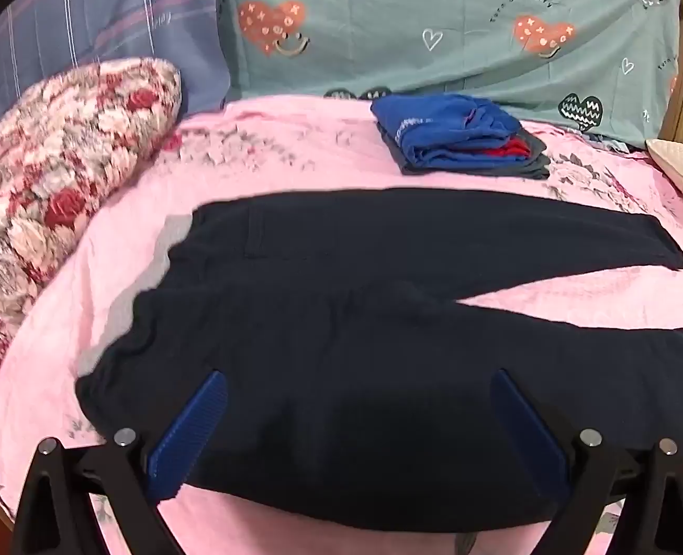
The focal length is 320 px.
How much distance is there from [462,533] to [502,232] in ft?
0.934

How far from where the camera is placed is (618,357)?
0.602 feet

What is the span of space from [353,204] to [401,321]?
0.529ft

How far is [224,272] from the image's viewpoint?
0.262m

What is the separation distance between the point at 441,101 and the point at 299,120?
26.9cm

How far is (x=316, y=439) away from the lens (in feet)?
0.543

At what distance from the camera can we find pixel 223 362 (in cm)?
20.0

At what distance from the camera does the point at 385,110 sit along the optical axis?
46.5cm

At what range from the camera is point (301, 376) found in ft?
0.643

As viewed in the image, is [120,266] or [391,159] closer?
[120,266]

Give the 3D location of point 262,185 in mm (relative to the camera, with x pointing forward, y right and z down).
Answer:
(408, -105, -122)

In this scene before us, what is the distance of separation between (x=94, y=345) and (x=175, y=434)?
0.750 ft

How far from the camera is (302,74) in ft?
1.991

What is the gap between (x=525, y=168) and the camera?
413 millimetres

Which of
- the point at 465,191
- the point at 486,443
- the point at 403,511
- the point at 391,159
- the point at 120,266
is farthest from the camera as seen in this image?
the point at 391,159

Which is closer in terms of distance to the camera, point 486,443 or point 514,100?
point 486,443

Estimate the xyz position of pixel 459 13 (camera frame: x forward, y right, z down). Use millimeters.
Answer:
(470, 239, -553)

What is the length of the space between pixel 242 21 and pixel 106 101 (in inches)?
13.14

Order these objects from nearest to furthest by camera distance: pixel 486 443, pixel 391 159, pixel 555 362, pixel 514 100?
pixel 486 443 < pixel 555 362 < pixel 391 159 < pixel 514 100

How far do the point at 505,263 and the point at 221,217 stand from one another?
0.288m

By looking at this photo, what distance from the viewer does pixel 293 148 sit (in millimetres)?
487

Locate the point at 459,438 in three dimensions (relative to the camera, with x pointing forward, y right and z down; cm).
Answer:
(16.2, 6.8, 9.4)
